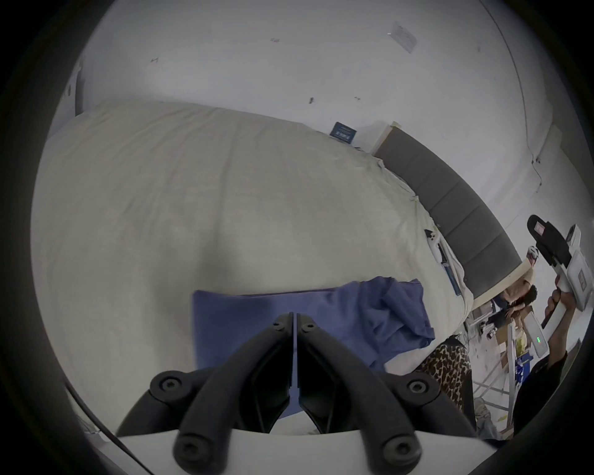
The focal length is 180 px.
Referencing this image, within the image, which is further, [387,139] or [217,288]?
[387,139]

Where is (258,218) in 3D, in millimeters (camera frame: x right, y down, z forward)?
(-70, -35, 308)

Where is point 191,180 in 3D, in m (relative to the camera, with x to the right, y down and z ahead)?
(-0.208, -0.114, 0.292)

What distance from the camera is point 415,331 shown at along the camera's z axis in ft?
0.758

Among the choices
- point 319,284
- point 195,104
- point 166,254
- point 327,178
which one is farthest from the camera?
point 195,104

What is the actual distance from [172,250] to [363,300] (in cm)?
30.2

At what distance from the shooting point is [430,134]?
1.097m

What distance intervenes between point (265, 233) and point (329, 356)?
250 millimetres

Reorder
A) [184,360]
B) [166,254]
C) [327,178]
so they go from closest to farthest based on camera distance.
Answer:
[184,360]
[166,254]
[327,178]

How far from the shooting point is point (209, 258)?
0.736 feet

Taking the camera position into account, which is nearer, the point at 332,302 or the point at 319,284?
the point at 332,302

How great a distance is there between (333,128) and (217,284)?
119.4 cm

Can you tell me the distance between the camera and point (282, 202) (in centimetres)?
36.4

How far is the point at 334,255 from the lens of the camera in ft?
1.097

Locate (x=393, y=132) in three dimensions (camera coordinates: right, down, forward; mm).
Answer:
(667, -732, 955)

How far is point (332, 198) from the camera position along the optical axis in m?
0.463

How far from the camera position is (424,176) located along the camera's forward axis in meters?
0.761

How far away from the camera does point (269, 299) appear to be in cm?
21.7

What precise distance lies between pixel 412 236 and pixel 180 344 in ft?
2.247

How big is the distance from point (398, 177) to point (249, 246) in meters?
0.996

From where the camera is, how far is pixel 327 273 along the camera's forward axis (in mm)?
301

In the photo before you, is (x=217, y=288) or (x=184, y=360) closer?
(x=184, y=360)

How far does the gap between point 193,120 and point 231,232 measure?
541 mm
